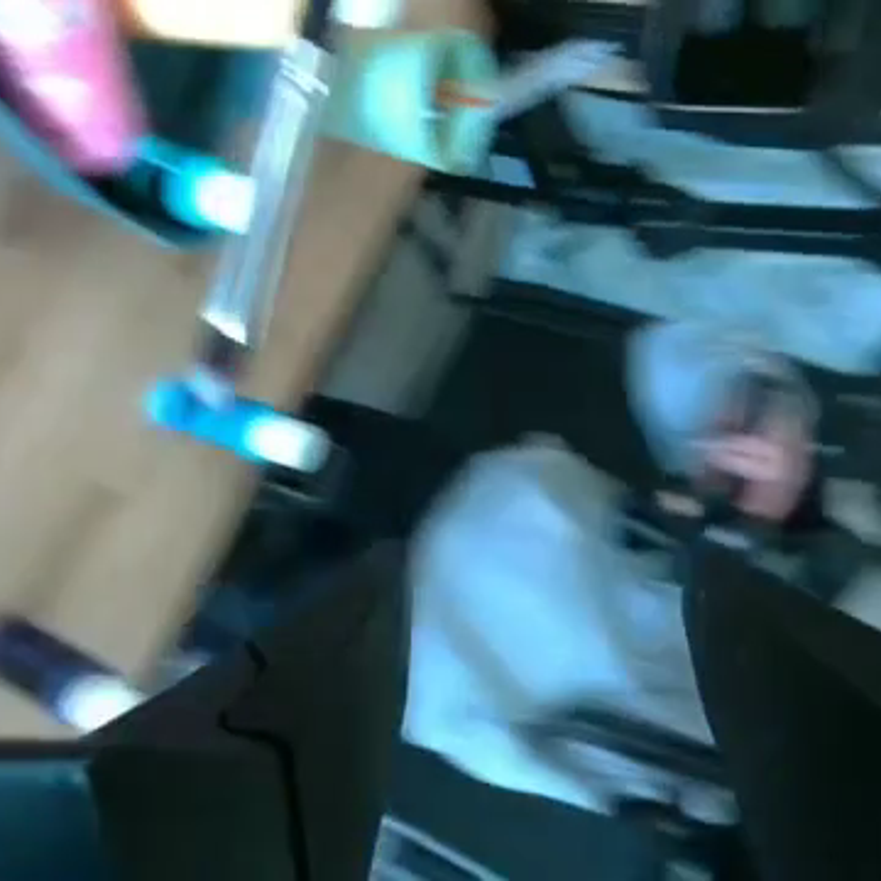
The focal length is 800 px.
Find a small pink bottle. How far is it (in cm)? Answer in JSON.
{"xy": [59, 64], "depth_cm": 30.9}
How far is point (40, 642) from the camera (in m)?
0.412
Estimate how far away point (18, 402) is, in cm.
39.8
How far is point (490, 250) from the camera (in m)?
2.640
